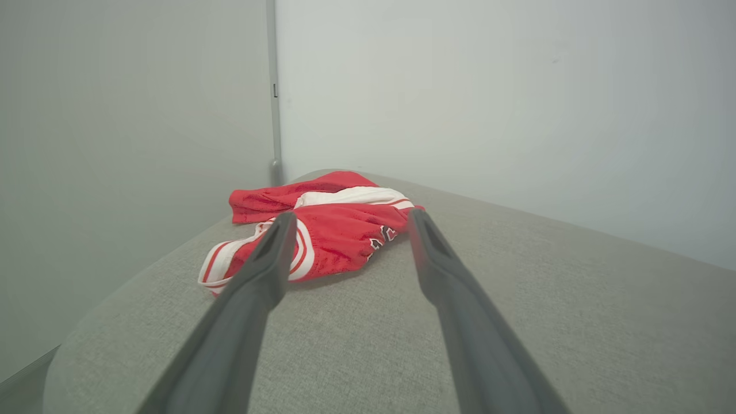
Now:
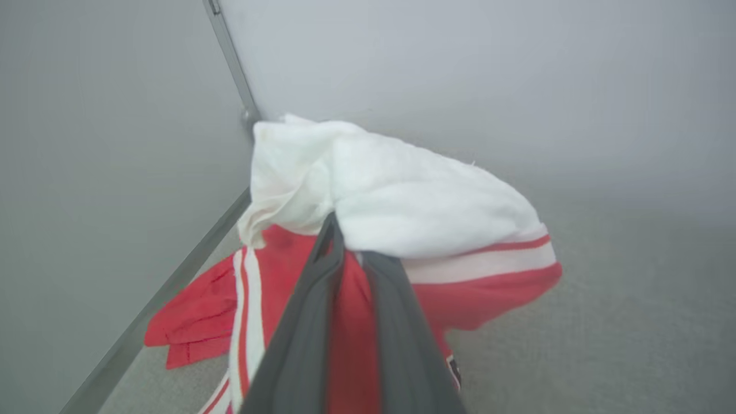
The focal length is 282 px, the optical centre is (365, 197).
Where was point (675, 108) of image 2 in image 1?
[537, 153]
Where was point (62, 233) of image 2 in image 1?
[124, 194]
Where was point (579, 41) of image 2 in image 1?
[476, 116]
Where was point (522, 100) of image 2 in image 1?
[451, 152]
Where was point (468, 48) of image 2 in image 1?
[417, 120]
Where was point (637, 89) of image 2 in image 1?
[512, 142]
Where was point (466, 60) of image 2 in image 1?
[416, 127]
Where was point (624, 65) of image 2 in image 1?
[502, 129]
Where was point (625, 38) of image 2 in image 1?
[499, 114]
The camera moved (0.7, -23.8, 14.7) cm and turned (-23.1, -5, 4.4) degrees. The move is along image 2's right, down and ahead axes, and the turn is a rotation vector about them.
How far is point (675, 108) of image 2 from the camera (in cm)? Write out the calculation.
Match in image 1: (537, 153)
Lens distortion: too large to triangulate
Depth by eye ≈ 34.1 cm
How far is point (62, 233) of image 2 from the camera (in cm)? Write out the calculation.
Match in image 1: (124, 194)
Lens distortion: too large to triangulate
Depth by eye ≈ 37.8 cm
